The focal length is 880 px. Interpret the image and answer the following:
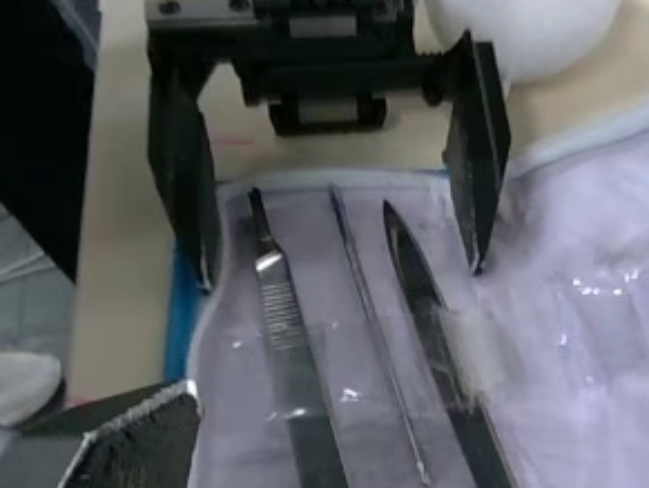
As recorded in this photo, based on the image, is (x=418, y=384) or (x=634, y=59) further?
(x=634, y=59)

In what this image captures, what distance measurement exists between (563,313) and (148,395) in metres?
0.157

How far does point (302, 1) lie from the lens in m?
0.259

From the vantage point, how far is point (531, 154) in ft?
0.869

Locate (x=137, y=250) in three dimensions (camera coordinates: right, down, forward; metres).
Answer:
(-0.053, 0.002, 0.258)

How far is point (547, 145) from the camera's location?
26.5 centimetres

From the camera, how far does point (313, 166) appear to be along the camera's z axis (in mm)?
281

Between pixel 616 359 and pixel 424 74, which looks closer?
pixel 616 359

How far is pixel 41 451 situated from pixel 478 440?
0.145 metres

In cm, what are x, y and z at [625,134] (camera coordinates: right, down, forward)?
(9.2, -3.3, 26.3)

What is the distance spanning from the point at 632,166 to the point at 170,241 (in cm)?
13.7

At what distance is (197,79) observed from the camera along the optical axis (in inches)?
10.54

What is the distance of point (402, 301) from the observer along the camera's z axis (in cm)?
23.4

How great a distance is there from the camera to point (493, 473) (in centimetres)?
19.3

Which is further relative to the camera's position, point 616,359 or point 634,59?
point 634,59

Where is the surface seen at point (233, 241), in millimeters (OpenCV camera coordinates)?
(-25, 0, 254)

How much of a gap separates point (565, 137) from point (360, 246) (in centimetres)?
7.4

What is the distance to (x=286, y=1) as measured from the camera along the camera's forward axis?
0.256 m

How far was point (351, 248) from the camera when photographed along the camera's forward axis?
25.0 centimetres

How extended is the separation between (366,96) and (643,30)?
0.115 meters
